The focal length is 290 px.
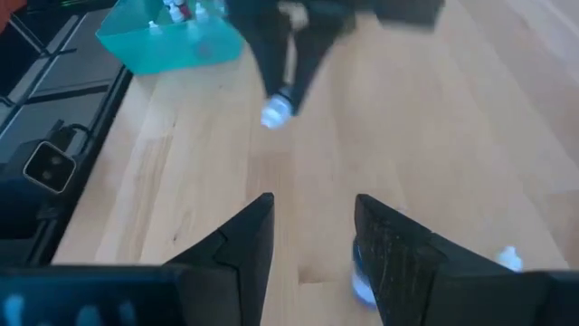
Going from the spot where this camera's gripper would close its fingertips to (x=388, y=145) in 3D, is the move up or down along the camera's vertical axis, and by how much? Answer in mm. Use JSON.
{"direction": "up", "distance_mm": 34}

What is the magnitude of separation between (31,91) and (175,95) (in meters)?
2.332

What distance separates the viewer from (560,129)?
0.262 meters

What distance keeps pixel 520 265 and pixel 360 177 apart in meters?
0.129

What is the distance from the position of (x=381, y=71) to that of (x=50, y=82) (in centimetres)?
249.2

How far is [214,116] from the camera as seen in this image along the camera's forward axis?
0.349 meters

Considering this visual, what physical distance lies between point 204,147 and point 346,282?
202 millimetres

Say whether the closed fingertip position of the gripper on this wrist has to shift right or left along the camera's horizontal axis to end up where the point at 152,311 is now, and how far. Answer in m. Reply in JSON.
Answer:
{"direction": "left", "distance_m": 0.027}

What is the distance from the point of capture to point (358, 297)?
211 millimetres

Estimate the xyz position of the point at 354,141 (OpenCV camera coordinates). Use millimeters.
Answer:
(66, -20, 292)

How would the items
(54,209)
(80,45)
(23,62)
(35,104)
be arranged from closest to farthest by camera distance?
(54,209) → (35,104) → (23,62) → (80,45)

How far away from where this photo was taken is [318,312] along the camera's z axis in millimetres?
210

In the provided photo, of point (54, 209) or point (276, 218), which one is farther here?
point (54, 209)

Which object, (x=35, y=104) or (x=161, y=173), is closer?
(x=161, y=173)

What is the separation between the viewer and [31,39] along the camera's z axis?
2.179 metres

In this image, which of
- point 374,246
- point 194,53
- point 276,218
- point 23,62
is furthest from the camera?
point 23,62

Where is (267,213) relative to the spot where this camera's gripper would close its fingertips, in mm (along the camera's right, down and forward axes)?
(-17, -3, -20)

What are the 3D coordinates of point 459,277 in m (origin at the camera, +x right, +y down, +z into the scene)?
(0.032, 0.022, 0.054)

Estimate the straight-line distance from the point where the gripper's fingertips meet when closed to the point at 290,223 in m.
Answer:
0.149

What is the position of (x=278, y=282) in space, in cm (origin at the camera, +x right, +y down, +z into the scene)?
(-0.8, 9.3, 22.7)

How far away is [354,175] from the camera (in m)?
0.270

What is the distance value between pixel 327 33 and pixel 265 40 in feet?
0.140

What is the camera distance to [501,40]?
0.340 m

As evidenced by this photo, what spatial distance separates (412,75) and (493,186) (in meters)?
0.152

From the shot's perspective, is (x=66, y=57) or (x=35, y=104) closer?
(x=35, y=104)

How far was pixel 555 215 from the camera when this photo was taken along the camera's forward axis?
22.1cm

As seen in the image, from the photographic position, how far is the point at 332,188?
266 millimetres
